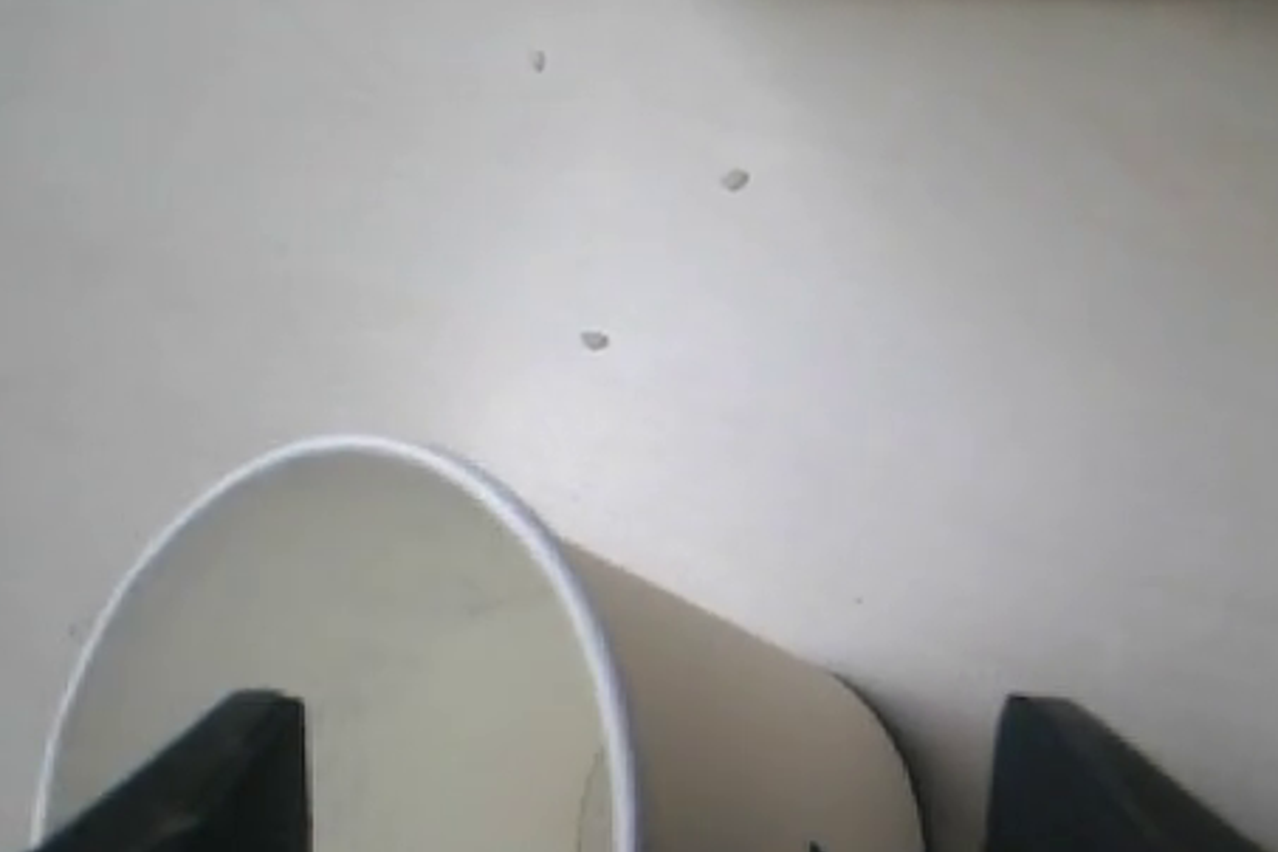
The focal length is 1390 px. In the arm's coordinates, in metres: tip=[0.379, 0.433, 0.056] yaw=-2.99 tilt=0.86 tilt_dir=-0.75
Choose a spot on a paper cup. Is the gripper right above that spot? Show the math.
Paper cup: pixel (619, 839)
Spot straight below the gripper: (701, 791)
Offset right in the image ≈ 0.004 m
Offset up in the image ≈ -0.005 m
Image right, in the arm's axes = (cos(yaw), sin(yaw)) = (cos(-2.99), sin(-2.99)) = (-0.989, -0.151)
Image up, in the arm's axes = (-sin(yaw), cos(yaw)) = (0.151, -0.989)
Move = offset right * image right + offset up * image up = 0.004 * (-0.989, -0.151) + (-0.005) * (0.151, -0.989) = (-0.005, 0.004) m
New position = tip + move = (0.379, 0.433) + (-0.005, 0.004) = (0.374, 0.437) m
Distance to move = sqrt((-0.005)^2 + 0.004^2) = 0.006 m
Lined up (within 0.02 m)? 0.006 < 0.02, so yes
